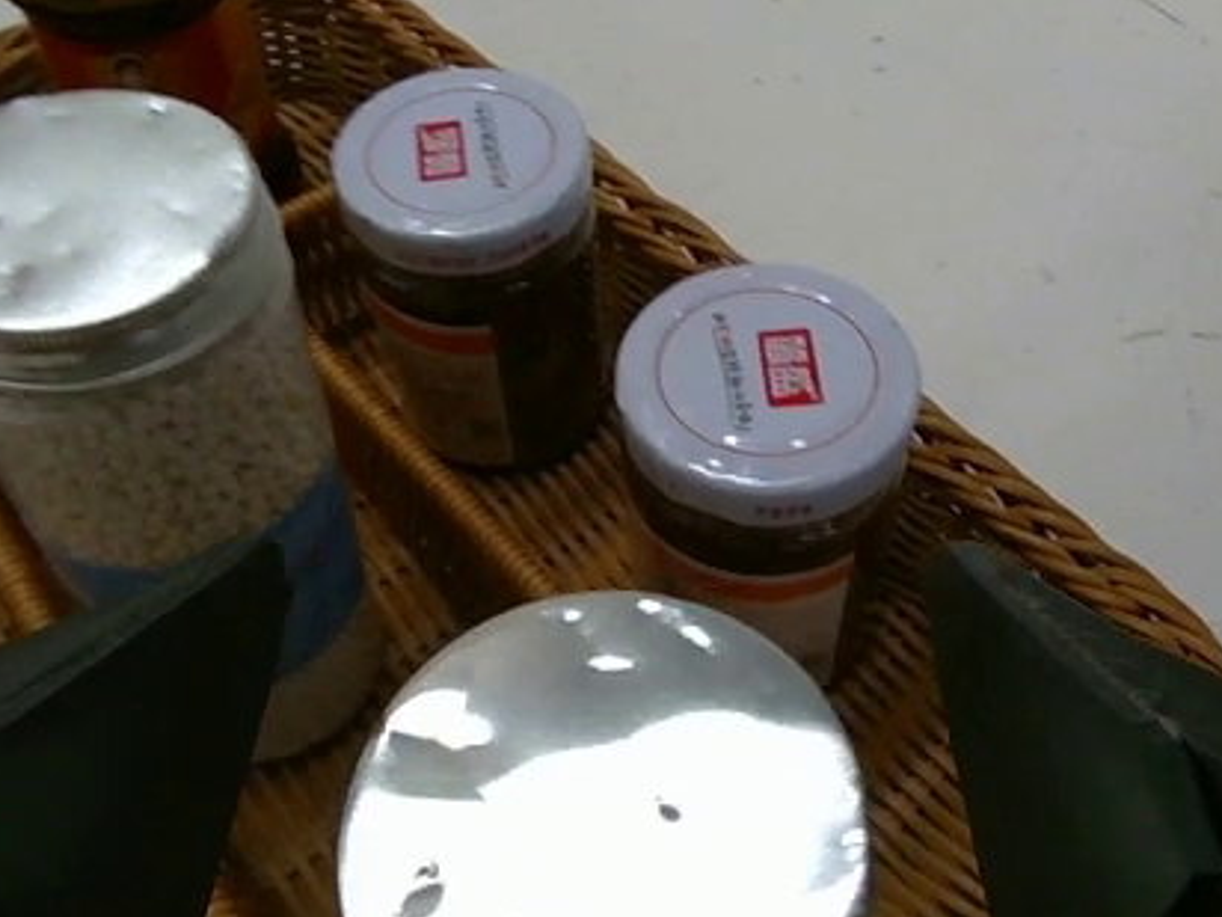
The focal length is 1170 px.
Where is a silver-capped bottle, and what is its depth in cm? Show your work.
Pixel: (609, 832)
Endpoints: (339, 865), (867, 865)
Apparent span = 867 - 339 = 528 px
Actual span ≈ 5.4 cm
Depth = focal length × actual span / apparent span = 1170 × 5.4 / 528 = 12.0 cm
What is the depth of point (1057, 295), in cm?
40.0
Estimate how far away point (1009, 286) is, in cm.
40.1
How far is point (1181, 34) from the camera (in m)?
0.502
